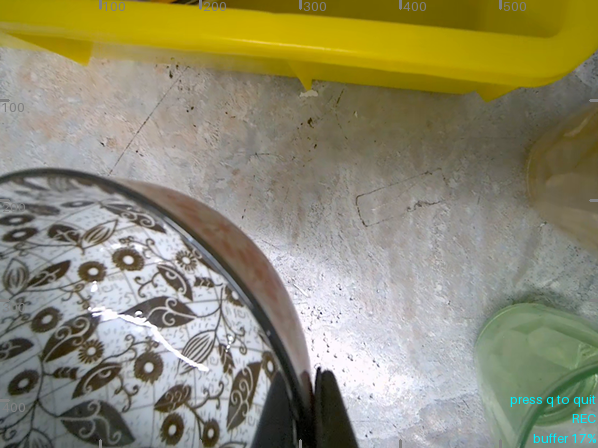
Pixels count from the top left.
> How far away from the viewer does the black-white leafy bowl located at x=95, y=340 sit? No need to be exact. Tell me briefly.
Estimated at 141 mm.
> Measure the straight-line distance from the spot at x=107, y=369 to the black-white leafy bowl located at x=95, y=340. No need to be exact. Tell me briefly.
They're about 11 mm apart.
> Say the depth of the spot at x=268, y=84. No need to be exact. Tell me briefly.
Somewhere near 224 mm.
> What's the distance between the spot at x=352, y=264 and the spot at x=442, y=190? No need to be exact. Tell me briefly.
68 mm or so.
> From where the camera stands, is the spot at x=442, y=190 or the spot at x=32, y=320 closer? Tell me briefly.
The spot at x=32, y=320 is closer.
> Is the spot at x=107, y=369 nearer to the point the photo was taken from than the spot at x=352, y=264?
yes
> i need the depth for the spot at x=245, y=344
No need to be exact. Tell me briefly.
Approximately 139 mm.
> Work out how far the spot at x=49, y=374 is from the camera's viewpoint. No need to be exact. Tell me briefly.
Approximately 134 mm.
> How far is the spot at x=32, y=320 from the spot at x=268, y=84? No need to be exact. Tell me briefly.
Around 165 mm.
